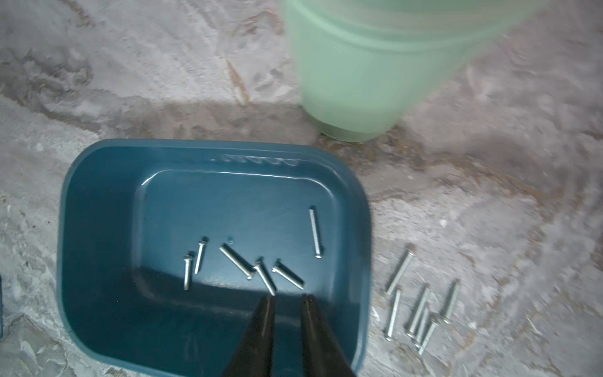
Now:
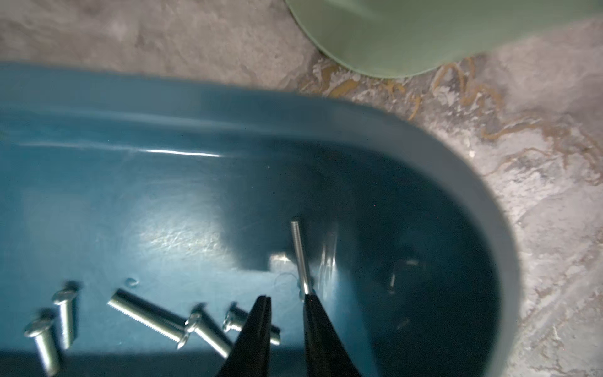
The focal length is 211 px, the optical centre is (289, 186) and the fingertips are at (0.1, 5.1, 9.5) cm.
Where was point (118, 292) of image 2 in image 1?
[224, 244]
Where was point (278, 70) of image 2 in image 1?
[303, 141]
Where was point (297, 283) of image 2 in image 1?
[313, 248]
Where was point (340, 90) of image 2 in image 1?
[332, 147]
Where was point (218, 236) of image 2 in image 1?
[273, 217]
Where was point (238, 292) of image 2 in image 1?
[281, 251]
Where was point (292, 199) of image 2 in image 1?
[309, 199]
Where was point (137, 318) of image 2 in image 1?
[231, 259]
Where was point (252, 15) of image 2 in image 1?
[293, 122]
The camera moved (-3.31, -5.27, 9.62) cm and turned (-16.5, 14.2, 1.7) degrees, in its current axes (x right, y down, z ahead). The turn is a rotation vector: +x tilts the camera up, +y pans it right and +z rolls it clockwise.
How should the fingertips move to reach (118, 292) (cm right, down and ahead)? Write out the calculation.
Match in image 1: (224, 244)
Lens distortion: small
With the camera's turn undone = (224, 244) rotated by (16.5, -14.2, -1.7) degrees = (166, 187)
Shift in y = 187 − 292 = -105 px
Pixels from centre = 187 − 186 = 1 px
Depth = (focal length × move down − pixels from centre × move ahead) / shift = (211 × (-5.27) − 1 × 9.62) / (-105) = (-1111.97 − 9.62) / (-105) = -1121.59 / (-105) = 10.7 cm
Right of the camera ≈ -8.7 cm
Down from the camera ≈ 5.0 cm
From the fingertips = (right, down, depth) − fingertips = (-8.7, 5.0, 10.7) − (0.1, 5.1, 9.5) = (-8.8, -0.1, 1.2) cm
Is that point where the fingertips would close? no
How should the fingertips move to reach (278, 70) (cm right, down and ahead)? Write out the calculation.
Match in image 1: (303, 141)
Lens distortion: small
With the camera's turn undone = (303, 141) rotated by (16.5, -14.2, -1.7) degrees = (246, 70)
Shift in x = 246 − 278 = -32 px
Pixels from centre = 246 − 289 = -43 px
Depth = (focal length × move right − pixels from centre × move ahead) / shift = (211 × (-3.31) − (-43) × 9.62) / (-32) = (-698.41 − (-413.66)) / (-32) = -284.75 / (-32) = 8.9 cm
Right of the camera ≈ -0.5 cm
Down from the camera ≈ -4.5 cm
From the fingertips = (right, down, depth) − fingertips = (-0.5, -4.5, 8.9) − (0.1, 5.1, 9.5) = (-0.6, -9.6, -0.6) cm
Is that point where the fingertips would close? no
